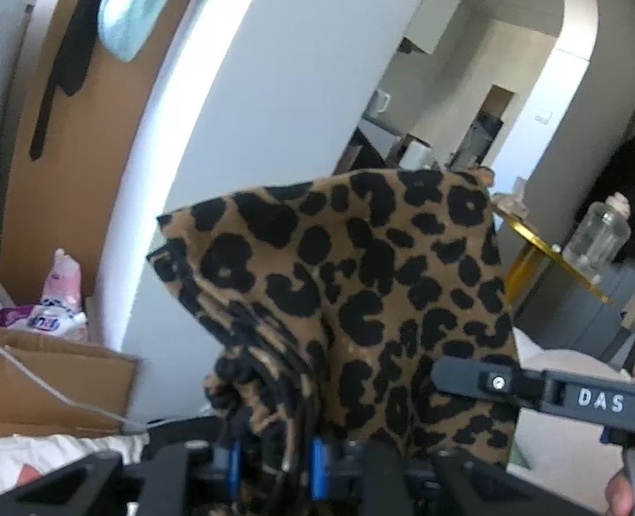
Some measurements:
Tell me how far into the scene point x=326, y=491 sits, measured from the camera.
9 centimeters
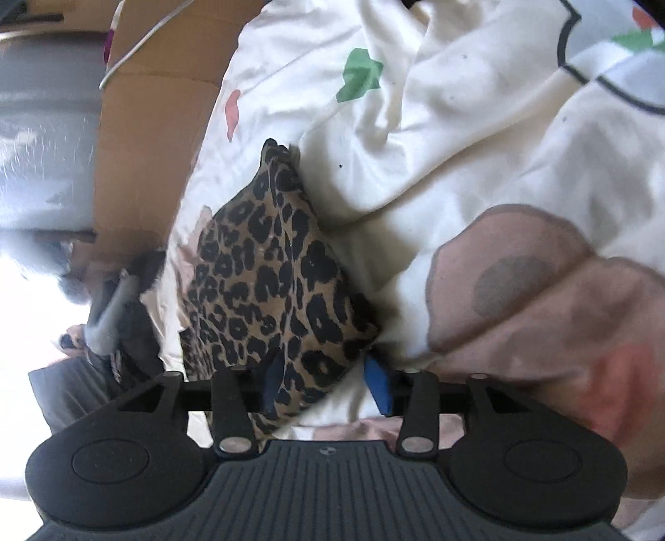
Tell me how far into the scene point x=553, y=151 sits, measured from the camera.
8 centimeters
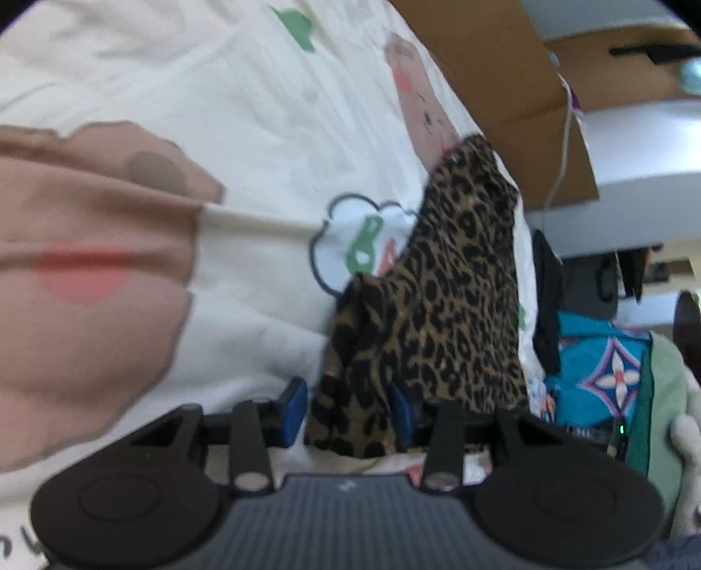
Tell me how far into the scene point x=544, y=94 sits, measured from the camera.
40 centimeters
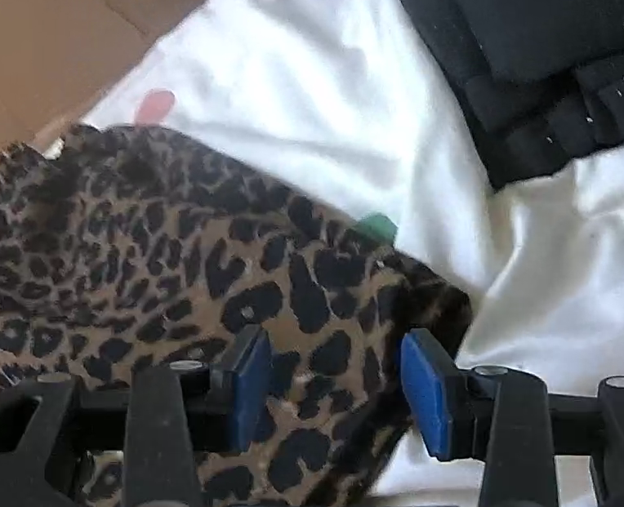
Tell me how far into the scene point x=532, y=233 sits, measured from the camera.
20 centimeters
